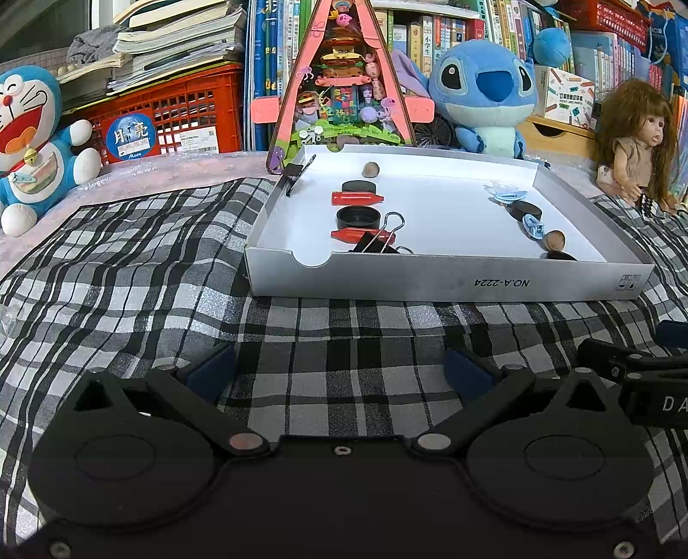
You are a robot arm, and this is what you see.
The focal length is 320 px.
Along the optical axis, the flat black round cap at pixel (360, 186) is offset behind the shallow box lid at pixel (446, 283) by 12.7 centimeters.
Between the black-and-white checked cloth at pixel (129, 274) and the spot at pixel (446, 162), the one that lies farther from the camera is the spot at pixel (446, 162).
Looking through the camera, the spot at pixel (330, 167) is about 34.8 centimeters away.
The spot at pixel (271, 70) is at a depth of 37.9 centimeters.
From where the picture was taken, the spot at pixel (213, 383) is about 11.1 centimeters away.
Comparing the spot at pixel (598, 345) and the spot at pixel (360, 153), the smaller distance from the camera belongs to the spot at pixel (598, 345).
The camera sees the spot at pixel (308, 144) at a depth of 35.3 centimeters.
Between the shallow box lid at pixel (446, 283) and the flat black round cap at pixel (360, 186), the distance is 15.9 centimeters.
